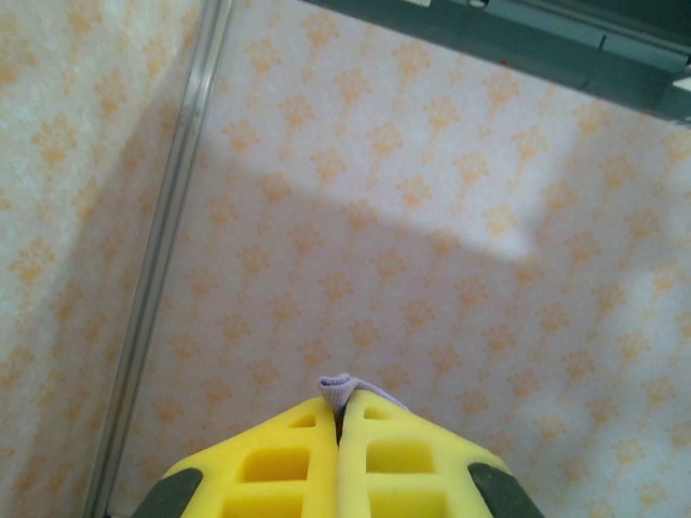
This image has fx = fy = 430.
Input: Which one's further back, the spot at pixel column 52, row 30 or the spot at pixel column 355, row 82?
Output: the spot at pixel column 355, row 82
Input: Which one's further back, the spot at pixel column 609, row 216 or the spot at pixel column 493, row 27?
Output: the spot at pixel column 493, row 27
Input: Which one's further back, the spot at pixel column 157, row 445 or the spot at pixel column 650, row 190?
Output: the spot at pixel column 157, row 445
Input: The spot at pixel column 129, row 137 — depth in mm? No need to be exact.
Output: approx. 519 millimeters
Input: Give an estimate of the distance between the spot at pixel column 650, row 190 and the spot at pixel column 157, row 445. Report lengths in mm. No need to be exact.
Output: approx. 929 millimeters
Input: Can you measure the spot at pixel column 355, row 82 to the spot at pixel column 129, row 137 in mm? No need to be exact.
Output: approx. 330 millimeters
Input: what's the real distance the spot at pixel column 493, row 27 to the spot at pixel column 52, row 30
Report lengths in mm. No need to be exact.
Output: approx. 1375 millimeters
